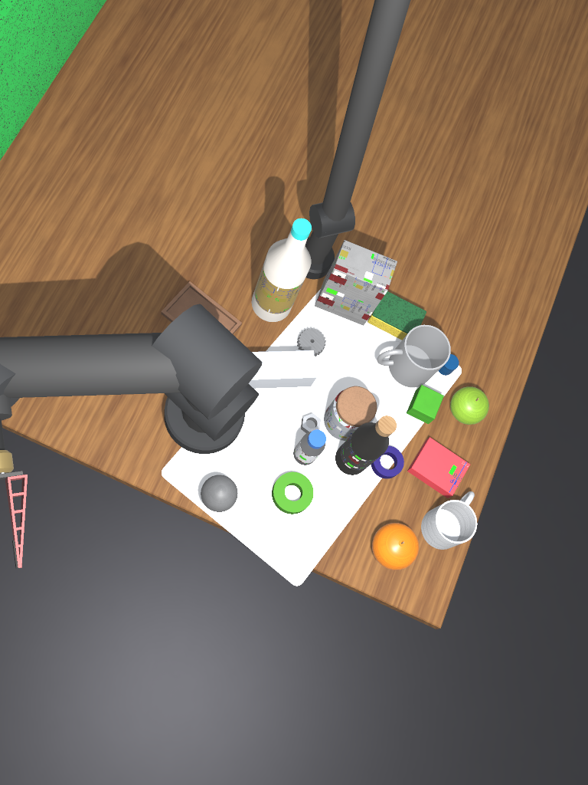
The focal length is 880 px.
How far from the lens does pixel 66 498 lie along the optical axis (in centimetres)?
234.6

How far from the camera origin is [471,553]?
2.51 m

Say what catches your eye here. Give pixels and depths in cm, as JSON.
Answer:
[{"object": "cylinder", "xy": [449, 366], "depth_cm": 164.2}, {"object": "sponge", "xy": [396, 316], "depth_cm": 164.7}]

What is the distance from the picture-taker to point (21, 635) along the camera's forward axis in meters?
2.22

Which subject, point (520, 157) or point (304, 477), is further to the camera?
point (520, 157)

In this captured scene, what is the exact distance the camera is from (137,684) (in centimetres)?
223.8

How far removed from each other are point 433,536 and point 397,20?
0.84 meters

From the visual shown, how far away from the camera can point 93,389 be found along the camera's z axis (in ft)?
3.81

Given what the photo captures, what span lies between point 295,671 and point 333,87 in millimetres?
1460

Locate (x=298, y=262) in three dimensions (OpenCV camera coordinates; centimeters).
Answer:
(0.8, -21.3, 144.2)

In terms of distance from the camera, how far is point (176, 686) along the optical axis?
7.396ft

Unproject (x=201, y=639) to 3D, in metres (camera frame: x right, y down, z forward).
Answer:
(-0.242, 0.648, 2.301)

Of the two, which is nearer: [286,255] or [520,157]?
[286,255]

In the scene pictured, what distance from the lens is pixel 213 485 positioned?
1.47m

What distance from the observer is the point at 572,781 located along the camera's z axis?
7.761 feet

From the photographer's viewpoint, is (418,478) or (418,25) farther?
(418,25)

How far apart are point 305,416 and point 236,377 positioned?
1.490 feet

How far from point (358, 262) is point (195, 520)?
1.11 metres
